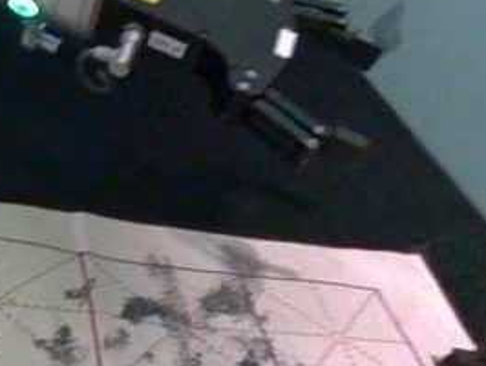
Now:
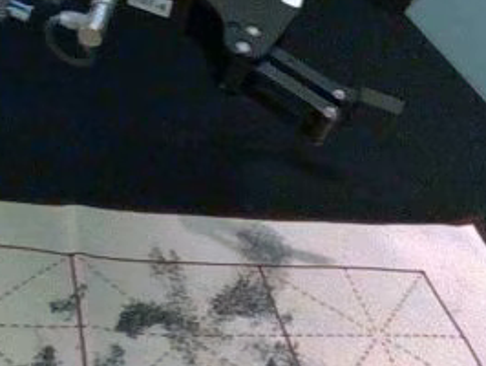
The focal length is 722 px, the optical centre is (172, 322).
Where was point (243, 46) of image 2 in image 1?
[243, 85]
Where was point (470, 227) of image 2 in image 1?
[416, 256]
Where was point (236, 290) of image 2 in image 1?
[220, 293]
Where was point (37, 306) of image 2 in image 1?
[54, 293]
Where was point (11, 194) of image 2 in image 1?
[28, 200]
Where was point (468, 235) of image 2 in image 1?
[415, 262]
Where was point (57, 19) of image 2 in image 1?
[90, 52]
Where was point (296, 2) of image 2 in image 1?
[287, 54]
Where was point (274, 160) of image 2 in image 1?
[252, 188]
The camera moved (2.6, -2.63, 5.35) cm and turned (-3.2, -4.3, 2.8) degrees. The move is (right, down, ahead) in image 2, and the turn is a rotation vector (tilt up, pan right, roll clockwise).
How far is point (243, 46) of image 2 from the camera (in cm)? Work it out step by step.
Match in image 1: (243, 85)
Lens distortion: small
With the camera's turn undone = (243, 85) rotated by (3.2, 4.3, -2.8) degrees = (287, 32)
Shift in x = 287 - 243 = 44 px
Pixels from centre = 287 - 172 = 115 px
Depth = (focal length * move right - pixels from centre * move ahead) / shift = (722 * 2.6 - 115 * 5.35) / 44 = (1877.2 - 615.25) / 44 = 1261.95 / 44 = 28.7 cm
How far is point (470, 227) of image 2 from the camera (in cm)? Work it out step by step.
Match in image 1: (416, 256)
Lens distortion: small
With the camera's turn undone = (416, 256) rotated by (3.2, 4.3, -2.8) degrees = (475, 199)
Shift in y = 199 - 227 = -28 px
Pixels from centre = 199 - 322 = -123 px
Depth = (focal length * move down - pixels from centre * move ahead) / shift = (722 * (-2.63) - (-123) * 5.35) / (-28) = (-1898.86 - (-658.05)) / (-28) = -1240.81 / (-28) = 44.3 cm
